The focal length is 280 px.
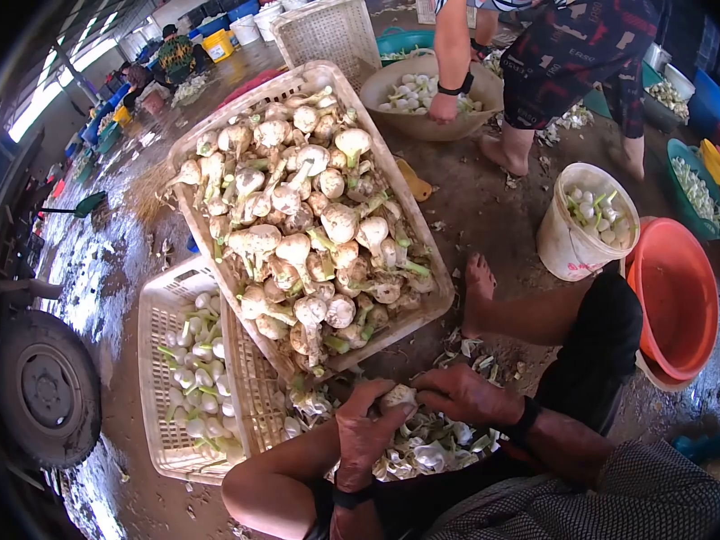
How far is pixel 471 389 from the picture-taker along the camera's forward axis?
299mm

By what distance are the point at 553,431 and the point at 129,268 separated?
1.765 metres

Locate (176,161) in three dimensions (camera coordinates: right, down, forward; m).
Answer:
(-0.338, -0.199, 0.396)

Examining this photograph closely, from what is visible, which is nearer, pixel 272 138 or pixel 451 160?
pixel 272 138

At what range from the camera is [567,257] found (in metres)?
0.577

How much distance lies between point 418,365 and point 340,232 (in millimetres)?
453

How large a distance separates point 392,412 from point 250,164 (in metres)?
0.425

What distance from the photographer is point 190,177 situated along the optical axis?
0.392m

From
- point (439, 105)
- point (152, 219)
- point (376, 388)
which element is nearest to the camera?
point (376, 388)

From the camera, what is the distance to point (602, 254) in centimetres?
46.1

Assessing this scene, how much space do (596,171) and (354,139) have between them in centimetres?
68.2

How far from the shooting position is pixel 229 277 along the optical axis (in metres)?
0.462

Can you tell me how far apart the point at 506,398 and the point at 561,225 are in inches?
18.82

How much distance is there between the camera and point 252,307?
0.420 metres

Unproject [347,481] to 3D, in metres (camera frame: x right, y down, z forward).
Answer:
(-0.020, 0.264, 0.271)

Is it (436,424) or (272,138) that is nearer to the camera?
(272,138)

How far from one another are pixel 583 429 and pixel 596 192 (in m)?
0.677

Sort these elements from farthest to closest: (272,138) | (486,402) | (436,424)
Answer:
1. (436,424)
2. (272,138)
3. (486,402)

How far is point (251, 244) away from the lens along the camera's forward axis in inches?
15.08

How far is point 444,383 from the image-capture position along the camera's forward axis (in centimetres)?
31.8

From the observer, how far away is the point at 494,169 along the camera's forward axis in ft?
2.846

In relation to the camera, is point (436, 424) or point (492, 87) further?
point (492, 87)

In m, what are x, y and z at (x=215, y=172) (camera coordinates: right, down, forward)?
(-0.244, -0.165, 0.399)
